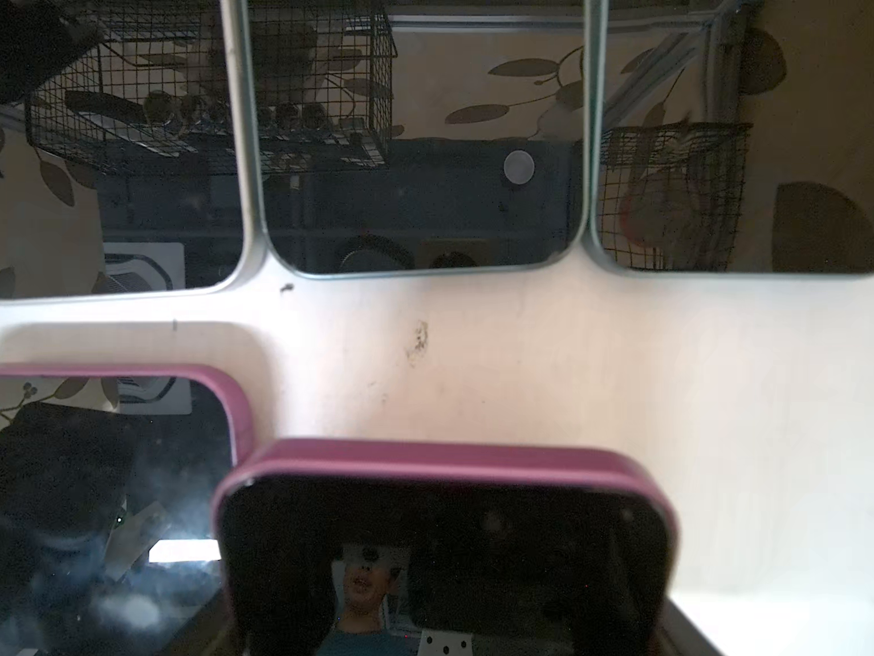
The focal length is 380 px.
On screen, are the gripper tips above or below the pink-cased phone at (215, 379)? Below.
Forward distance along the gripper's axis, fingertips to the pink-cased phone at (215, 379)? 0.012 m.
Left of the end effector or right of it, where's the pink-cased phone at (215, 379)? Left.
